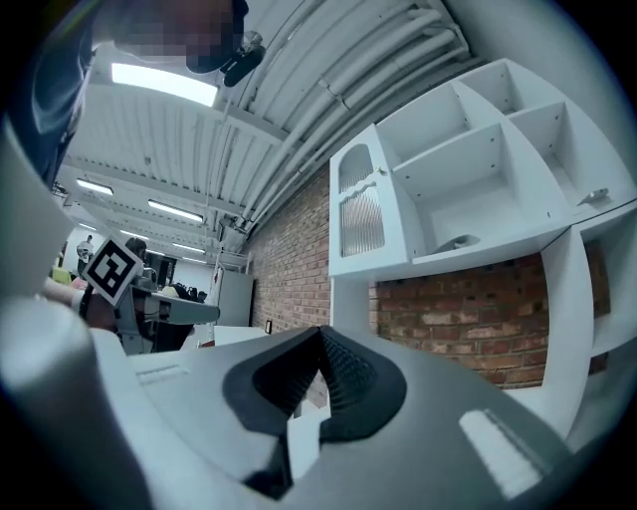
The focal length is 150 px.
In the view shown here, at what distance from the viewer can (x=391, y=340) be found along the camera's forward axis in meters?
0.599

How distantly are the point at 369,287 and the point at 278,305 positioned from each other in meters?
1.128

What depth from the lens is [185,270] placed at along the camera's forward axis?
399.6 centimetres

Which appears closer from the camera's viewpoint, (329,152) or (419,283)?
(419,283)

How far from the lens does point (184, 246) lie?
3810 millimetres

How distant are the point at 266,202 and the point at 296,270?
126.8 centimetres

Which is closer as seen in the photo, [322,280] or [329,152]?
[322,280]

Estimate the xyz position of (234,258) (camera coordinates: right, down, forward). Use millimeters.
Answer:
(-1810, 103, 2927)

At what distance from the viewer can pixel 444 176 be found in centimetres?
41.1

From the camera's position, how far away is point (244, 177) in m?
2.087

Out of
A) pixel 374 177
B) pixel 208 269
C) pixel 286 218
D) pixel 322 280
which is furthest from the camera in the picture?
pixel 208 269

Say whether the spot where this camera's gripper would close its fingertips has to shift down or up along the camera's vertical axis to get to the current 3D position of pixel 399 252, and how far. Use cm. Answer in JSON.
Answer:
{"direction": "up", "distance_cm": 5.6}

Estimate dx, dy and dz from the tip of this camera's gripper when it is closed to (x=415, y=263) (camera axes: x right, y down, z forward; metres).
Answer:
(0.248, -0.028, 0.235)

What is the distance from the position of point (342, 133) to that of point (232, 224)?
2.961m

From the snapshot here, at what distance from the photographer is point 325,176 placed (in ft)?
4.560

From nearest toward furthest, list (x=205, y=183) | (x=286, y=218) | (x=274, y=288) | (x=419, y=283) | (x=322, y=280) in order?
(x=419, y=283) < (x=322, y=280) < (x=274, y=288) < (x=286, y=218) < (x=205, y=183)

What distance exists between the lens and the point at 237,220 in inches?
114.43

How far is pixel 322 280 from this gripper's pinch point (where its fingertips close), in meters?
0.982

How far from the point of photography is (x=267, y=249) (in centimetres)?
224.9

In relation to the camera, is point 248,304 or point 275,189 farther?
point 248,304

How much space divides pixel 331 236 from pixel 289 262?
103.6cm

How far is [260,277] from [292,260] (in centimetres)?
99.4

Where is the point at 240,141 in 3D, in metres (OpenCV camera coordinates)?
(-0.998, -1.402, 1.498)

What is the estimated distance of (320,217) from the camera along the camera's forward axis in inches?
50.48

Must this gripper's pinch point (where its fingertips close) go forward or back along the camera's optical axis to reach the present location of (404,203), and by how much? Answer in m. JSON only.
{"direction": "forward", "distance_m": 0.340}

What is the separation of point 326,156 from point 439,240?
142.6 cm

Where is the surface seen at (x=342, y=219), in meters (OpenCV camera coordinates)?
(0.091, -0.135, 0.585)
